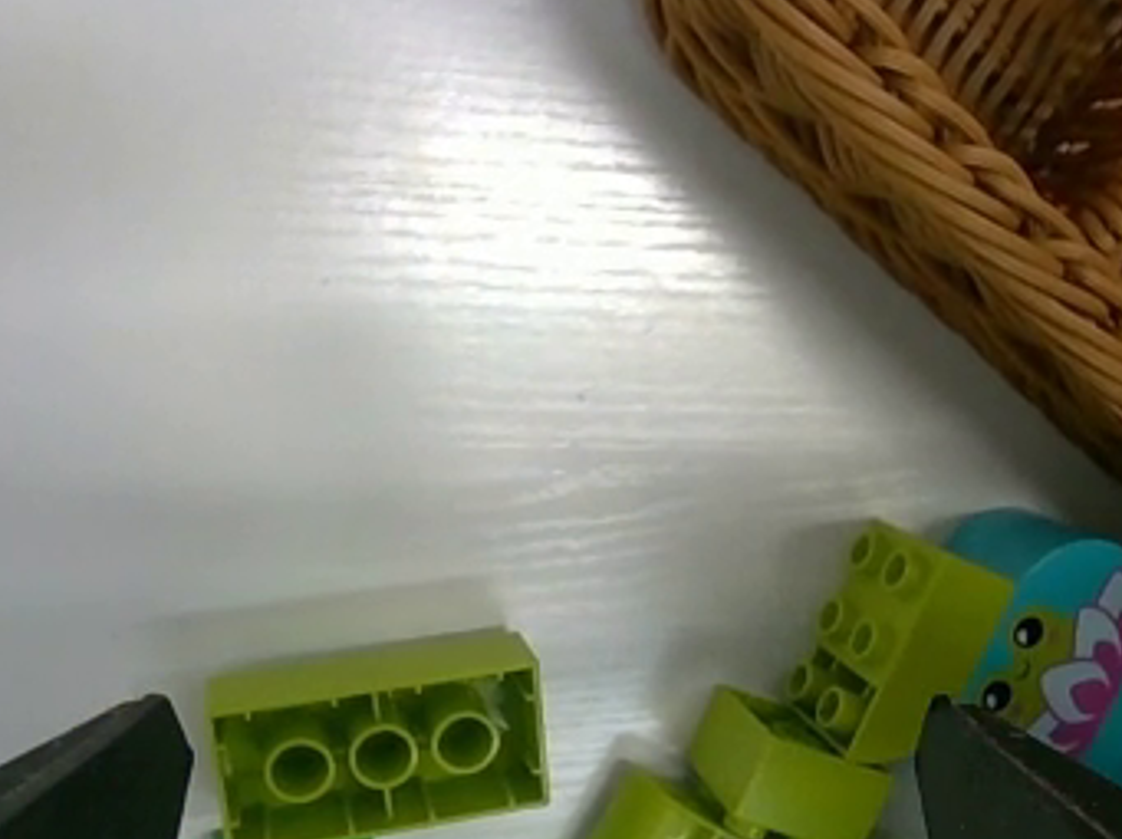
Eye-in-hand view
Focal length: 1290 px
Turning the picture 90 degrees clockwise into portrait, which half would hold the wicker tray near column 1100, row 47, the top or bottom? Bottom.
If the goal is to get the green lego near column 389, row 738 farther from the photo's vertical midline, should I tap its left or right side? Right.
